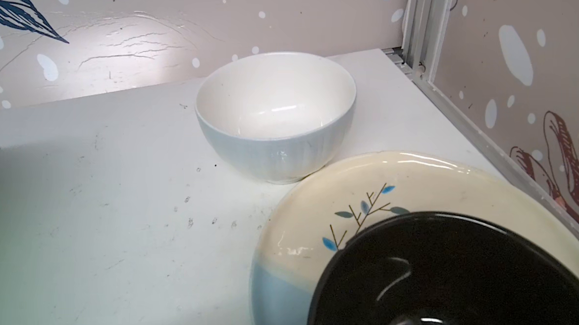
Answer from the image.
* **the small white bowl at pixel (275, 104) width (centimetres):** 11.7
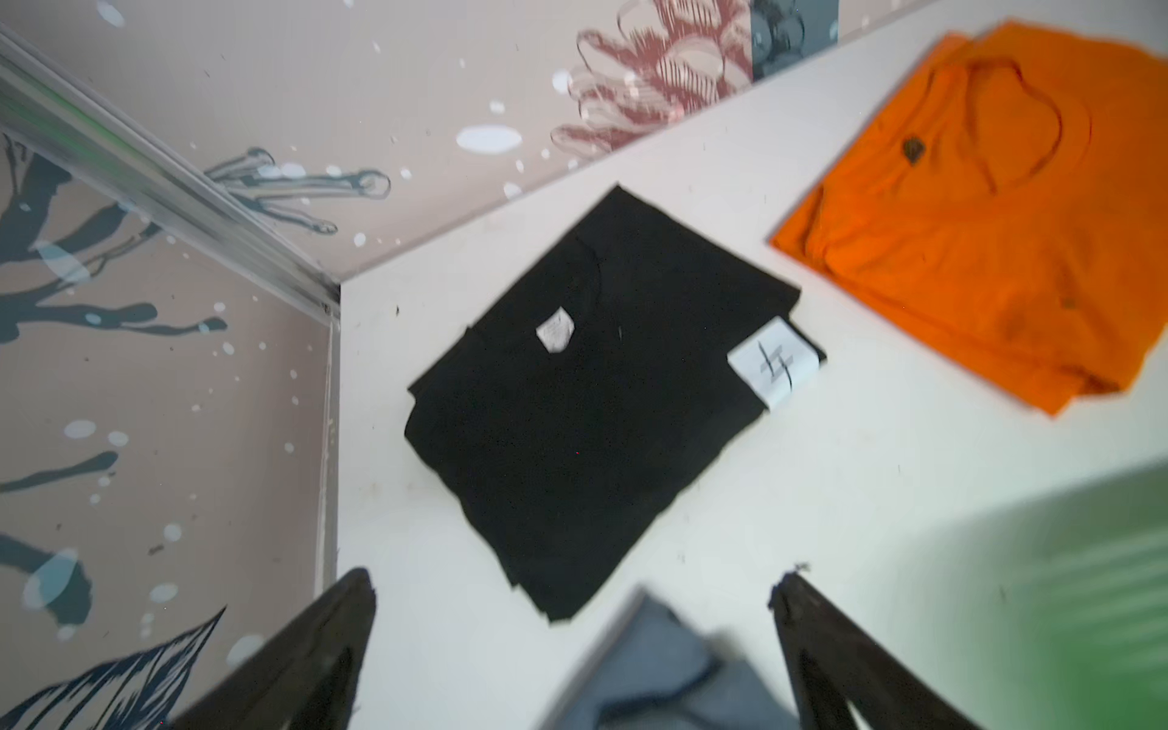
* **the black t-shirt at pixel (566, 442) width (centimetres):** 28.9
